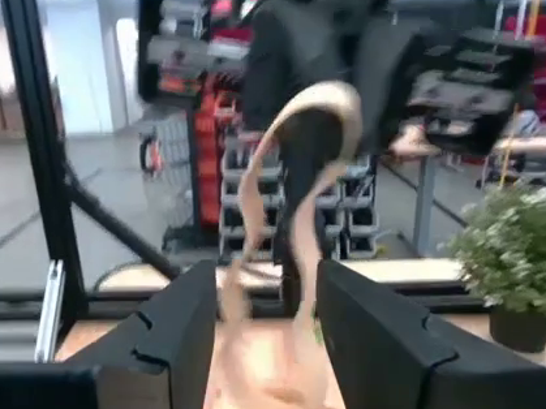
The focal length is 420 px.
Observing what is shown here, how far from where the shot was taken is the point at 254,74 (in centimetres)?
19.0

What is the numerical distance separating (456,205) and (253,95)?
3.558 meters

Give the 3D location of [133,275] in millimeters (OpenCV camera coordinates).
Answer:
(-260, 133, 759)

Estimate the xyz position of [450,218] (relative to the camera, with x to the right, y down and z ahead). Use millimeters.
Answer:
(1268, 100, 3210)

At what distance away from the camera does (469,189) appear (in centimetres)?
383.2

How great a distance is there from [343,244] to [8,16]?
2018mm

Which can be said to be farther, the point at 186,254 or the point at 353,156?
the point at 186,254

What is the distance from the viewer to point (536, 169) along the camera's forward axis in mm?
4037

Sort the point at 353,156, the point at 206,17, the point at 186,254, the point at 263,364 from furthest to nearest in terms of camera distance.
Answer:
the point at 186,254, the point at 263,364, the point at 206,17, the point at 353,156

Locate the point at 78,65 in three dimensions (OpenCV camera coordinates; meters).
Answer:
(-2.407, -1.723, 4.956)

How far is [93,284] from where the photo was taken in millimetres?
728

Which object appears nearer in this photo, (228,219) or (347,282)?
(347,282)

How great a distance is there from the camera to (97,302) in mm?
668

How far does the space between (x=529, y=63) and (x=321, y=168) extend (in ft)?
0.413

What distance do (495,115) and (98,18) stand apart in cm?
558.5

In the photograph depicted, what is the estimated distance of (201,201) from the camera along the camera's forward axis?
2632mm

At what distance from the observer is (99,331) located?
617 mm

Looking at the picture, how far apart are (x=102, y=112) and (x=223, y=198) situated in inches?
145.70

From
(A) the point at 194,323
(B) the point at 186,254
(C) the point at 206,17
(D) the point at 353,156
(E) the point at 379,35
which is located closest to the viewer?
(A) the point at 194,323

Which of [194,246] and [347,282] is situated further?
[194,246]

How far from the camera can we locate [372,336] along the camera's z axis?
0.251ft

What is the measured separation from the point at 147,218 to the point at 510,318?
2911 millimetres

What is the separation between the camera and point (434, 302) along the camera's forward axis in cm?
67.5
